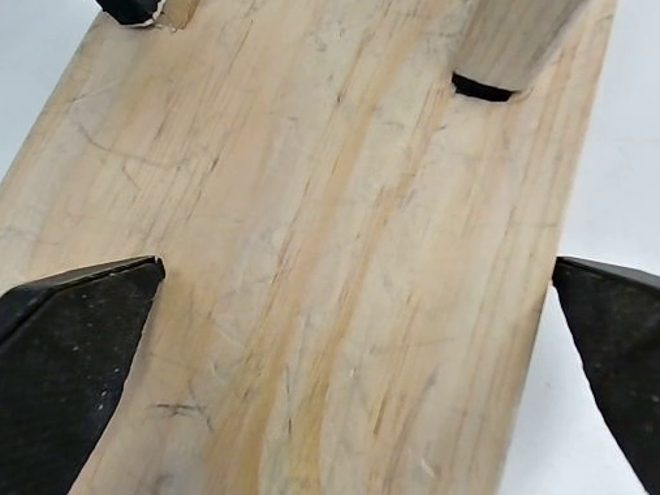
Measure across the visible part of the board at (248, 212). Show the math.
Actual size: about 14.4 cm
Edge pixels: (20, 155), (546, 287)
Size in the image = sqrt((546 - 20)^2 + (287 - 155)^2) = 542 px
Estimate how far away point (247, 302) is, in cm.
9.4
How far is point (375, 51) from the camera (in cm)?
10.7
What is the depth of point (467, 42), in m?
0.092
